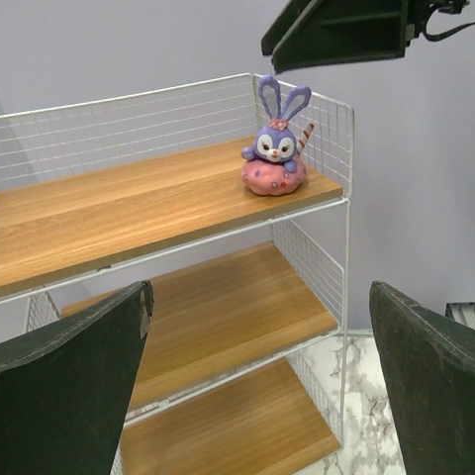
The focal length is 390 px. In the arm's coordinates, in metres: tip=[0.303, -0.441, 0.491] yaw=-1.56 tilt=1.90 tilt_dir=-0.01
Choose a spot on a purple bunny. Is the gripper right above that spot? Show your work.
Purple bunny: pixel (276, 142)
Spot straight below the gripper: (271, 374)
Offset right in the image ~ 0.006 m
Offset up in the image ~ 0.180 m
Image right, in the arm's axes = (cos(yaw), sin(yaw)) = (cos(-1.56), sin(-1.56)) = (0.011, -1.000)
Image up, in the arm's axes = (-sin(yaw), cos(yaw)) = (1.000, 0.011)
Move = offset right * image right + offset up * image up = 0.006 * (0.011, -1.000) + 0.180 * (1.000, 0.011) = (0.180, -0.004) m
New position = tip + move = (0.303, -0.441) + (0.180, -0.004) = (0.483, -0.445) m
Distance to move = sqrt(0.180**2 + (-0.004)**2) = 0.180 m
Lined up (within 0.02 m)? 0.180 >= 0.02, so no
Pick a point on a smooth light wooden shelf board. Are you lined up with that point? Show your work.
Smooth light wooden shelf board: pixel (238, 307)
Spot straight below the gripper: (271, 374)
Offset right in the image ~ -0.057 m
Offset up in the image ~ 0.232 m
Image right, in the arm's axes = (cos(yaw), sin(yaw)) = (cos(-1.56), sin(-1.56)) = (0.011, -1.000)
Image up, in the arm's axes = (-sin(yaw), cos(yaw)) = (1.000, 0.011)
Move = offset right * image right + offset up * image up = -0.057 * (0.011, -1.000) + 0.232 * (1.000, 0.011) = (0.231, 0.060) m
New position = tip + move = (0.303, -0.441) + (0.231, 0.060) = (0.534, -0.381) m
Distance to move = sqrt(0.231**2 + 0.060**2) = 0.239 m
Lined up (within 0.02 m)? 0.239 >= 0.02, so no
